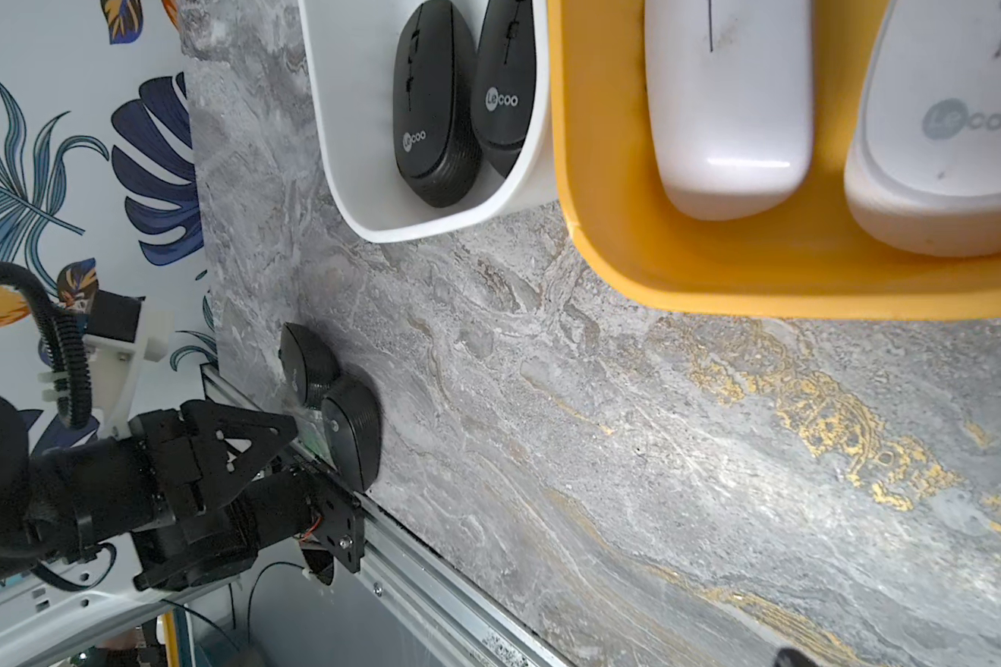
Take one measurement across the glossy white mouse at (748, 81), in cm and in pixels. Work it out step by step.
True size ≈ 5.3 cm
Edge pixels: (646, 83), (812, 81)
Apparent size = √((812 − 646)² + (83 − 81)²) = 166 px
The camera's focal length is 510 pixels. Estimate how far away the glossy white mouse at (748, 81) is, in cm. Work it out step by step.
Depth = focal length × true size / apparent size = 510 × 5.3 / 166 = 16.3 cm
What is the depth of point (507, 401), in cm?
31.3
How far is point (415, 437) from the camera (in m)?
0.387
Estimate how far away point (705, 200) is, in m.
0.183
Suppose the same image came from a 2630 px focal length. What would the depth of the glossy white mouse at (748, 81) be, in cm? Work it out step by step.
Depth = focal length × true size / apparent size = 2630 × 5.3 / 166 = 84.0 cm
